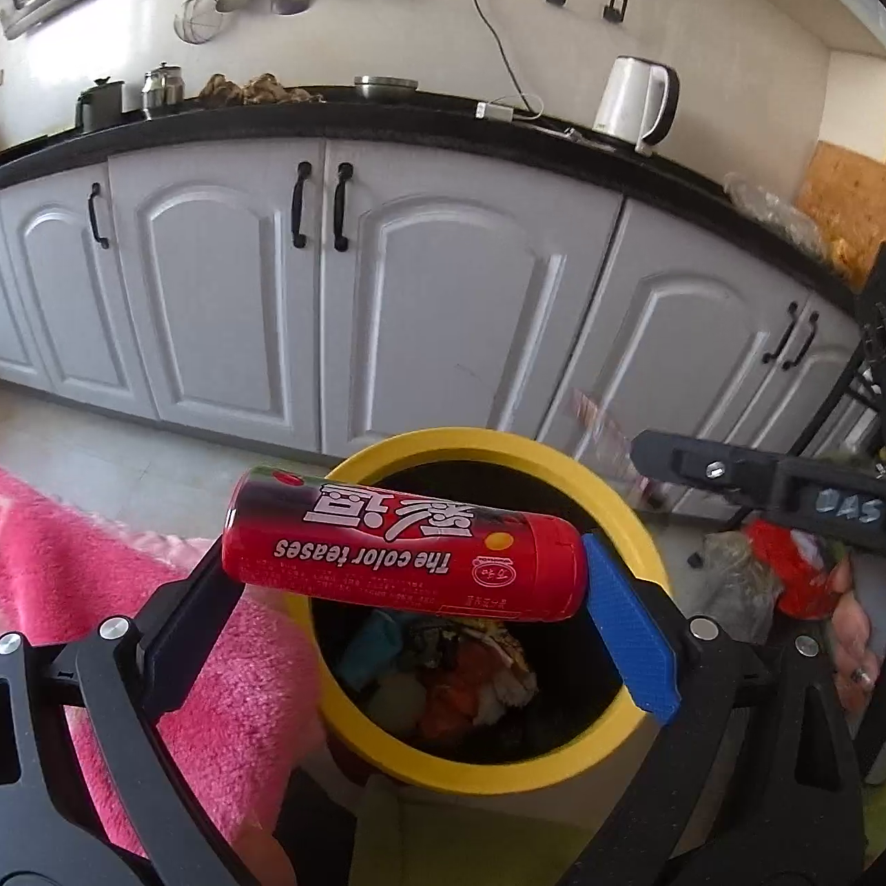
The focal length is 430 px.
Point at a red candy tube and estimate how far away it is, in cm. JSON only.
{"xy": [306, 536], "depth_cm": 8.7}
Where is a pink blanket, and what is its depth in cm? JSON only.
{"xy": [103, 570], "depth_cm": 16.6}
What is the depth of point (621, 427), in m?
0.688
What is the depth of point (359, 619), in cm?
41.3
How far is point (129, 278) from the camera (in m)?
0.615
